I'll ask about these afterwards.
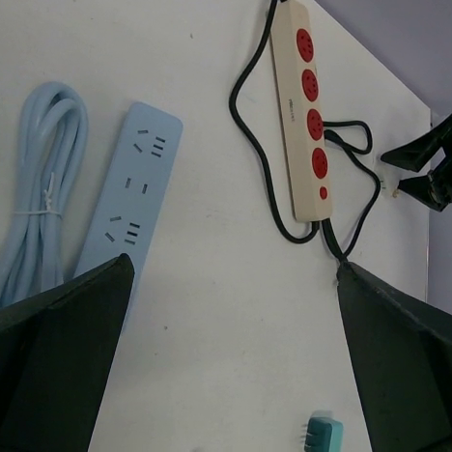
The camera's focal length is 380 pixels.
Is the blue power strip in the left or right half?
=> left
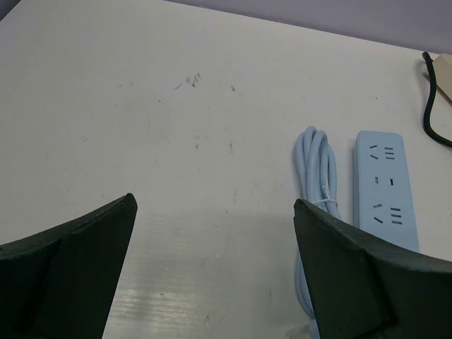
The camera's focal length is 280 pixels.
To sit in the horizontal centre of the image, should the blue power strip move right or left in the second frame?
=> left
